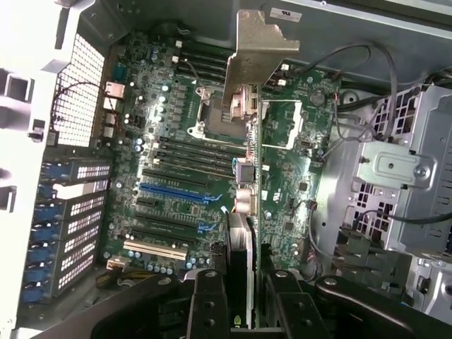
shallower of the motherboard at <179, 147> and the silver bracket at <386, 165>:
The silver bracket
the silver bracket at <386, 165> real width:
4.8 centimeters
